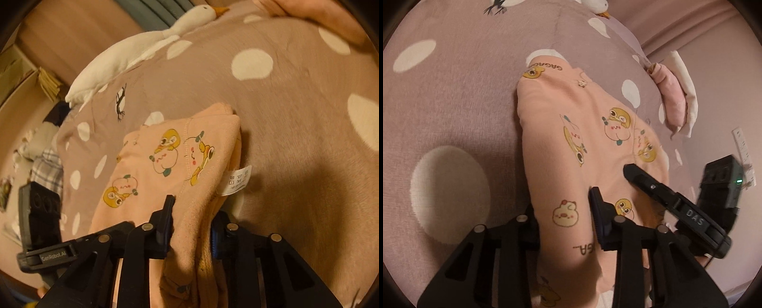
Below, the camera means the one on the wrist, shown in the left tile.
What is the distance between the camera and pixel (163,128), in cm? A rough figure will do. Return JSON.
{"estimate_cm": 17}
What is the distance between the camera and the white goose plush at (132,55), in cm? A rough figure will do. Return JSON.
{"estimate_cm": 40}
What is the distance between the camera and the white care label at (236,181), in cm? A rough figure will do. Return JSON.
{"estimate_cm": 9}
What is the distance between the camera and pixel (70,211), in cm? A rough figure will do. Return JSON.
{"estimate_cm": 37}
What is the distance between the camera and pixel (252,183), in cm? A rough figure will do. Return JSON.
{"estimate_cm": 11}
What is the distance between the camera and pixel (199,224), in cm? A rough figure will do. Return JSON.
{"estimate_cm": 8}
